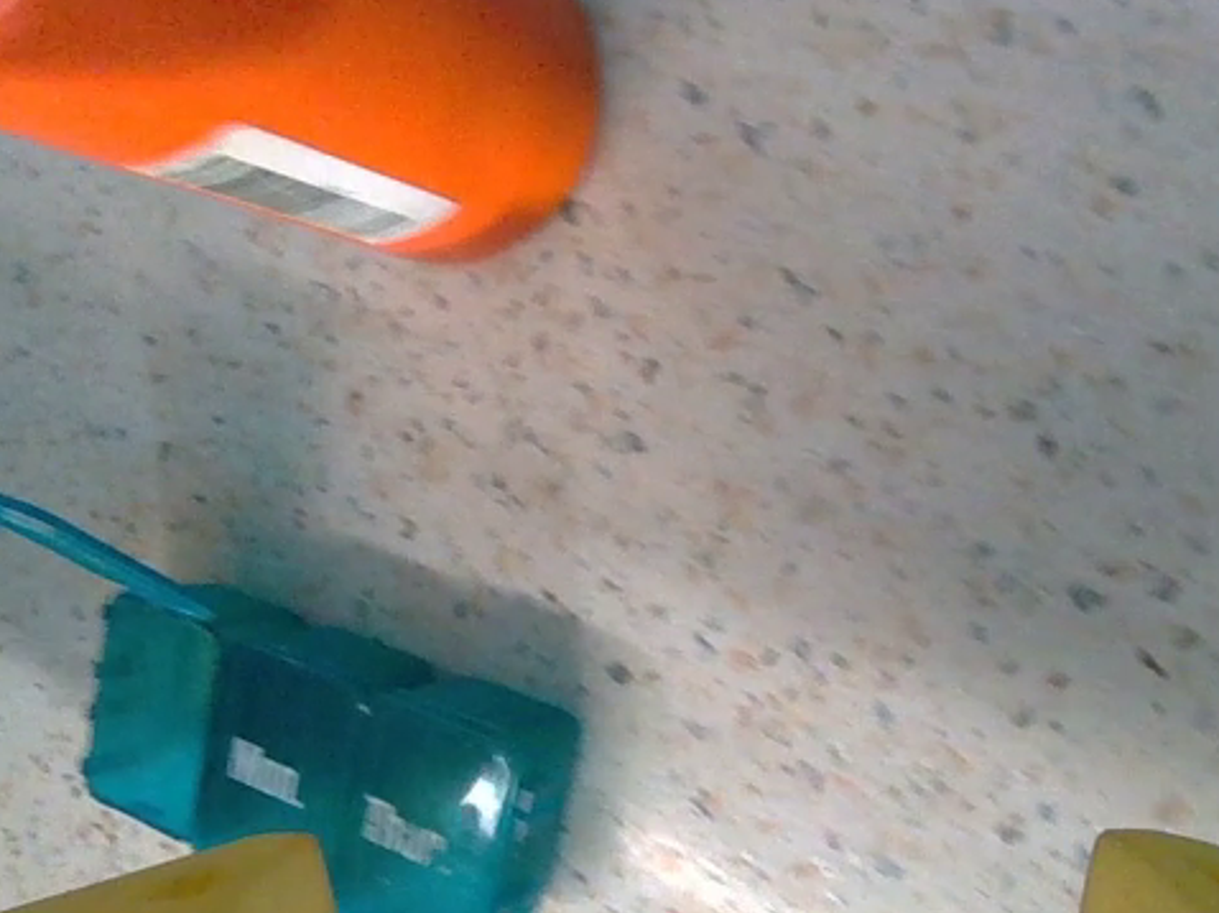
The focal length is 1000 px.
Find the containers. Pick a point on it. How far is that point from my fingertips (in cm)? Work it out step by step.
Where the fingertips would meet: at (704, 883), depth: about 9.3 cm
Containers: at (335, 771), depth: about 15.3 cm
Forward = object depth - fingertip depth = 15.3 - 9.3 = 6.0 cm
Right of the fingertips: about -5.6 cm
Down from the fingertips: about 0.5 cm
Distance = sqrt(forward^2 + right^2 + down^2) = sqrt(6.0^2 + (-5.6)^2 + 0.5^2) = 8.2 cm
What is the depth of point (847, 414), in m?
0.14
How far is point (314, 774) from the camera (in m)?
0.15
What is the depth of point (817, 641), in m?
0.15
